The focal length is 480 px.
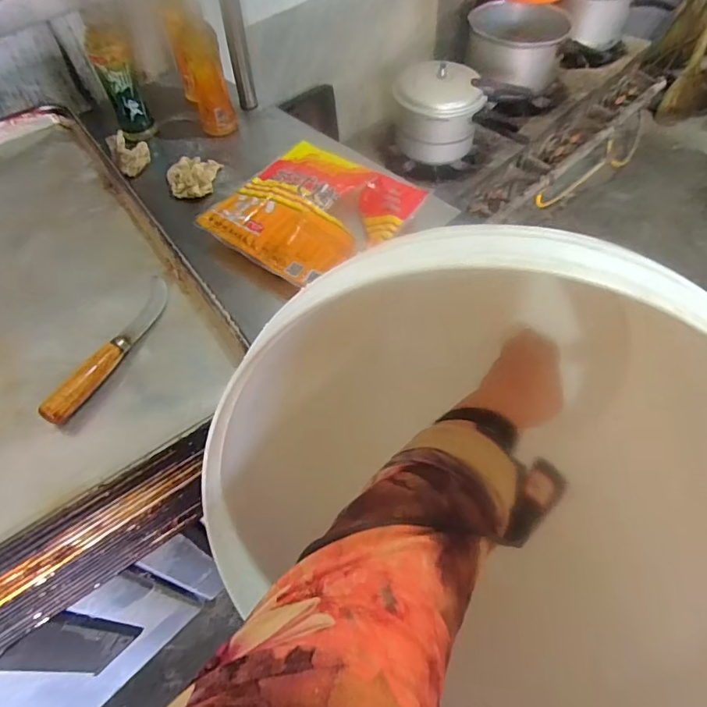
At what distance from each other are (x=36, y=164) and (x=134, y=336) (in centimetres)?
38.8

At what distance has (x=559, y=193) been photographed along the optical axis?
6.481 ft

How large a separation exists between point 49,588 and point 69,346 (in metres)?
0.233

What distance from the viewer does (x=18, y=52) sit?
37.33 inches

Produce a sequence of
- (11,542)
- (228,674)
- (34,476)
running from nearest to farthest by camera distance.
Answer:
(228,674), (11,542), (34,476)

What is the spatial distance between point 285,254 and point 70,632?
64.1 cm

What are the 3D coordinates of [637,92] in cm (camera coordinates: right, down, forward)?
(117.3, -107.9, 198.0)

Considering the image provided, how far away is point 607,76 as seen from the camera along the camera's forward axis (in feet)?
6.029

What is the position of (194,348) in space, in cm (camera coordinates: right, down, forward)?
(-15.9, -0.5, 47.8)

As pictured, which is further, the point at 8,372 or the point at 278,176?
the point at 278,176

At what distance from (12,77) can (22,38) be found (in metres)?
0.077

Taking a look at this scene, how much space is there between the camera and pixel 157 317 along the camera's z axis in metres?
0.497

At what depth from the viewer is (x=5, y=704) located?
2.268 feet

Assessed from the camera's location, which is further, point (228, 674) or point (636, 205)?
point (636, 205)

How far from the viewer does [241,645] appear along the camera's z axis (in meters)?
0.210

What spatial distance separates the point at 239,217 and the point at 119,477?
508 mm

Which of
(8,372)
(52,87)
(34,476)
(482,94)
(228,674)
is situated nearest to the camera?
(228,674)

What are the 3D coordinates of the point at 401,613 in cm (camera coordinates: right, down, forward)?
(2.2, 11.9, 21.9)

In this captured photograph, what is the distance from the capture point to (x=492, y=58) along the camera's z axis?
159.8 centimetres

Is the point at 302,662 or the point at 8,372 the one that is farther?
the point at 8,372

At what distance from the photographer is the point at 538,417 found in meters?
0.422

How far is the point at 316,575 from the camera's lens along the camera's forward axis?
0.754 ft

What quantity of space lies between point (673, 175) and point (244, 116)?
1.919 metres
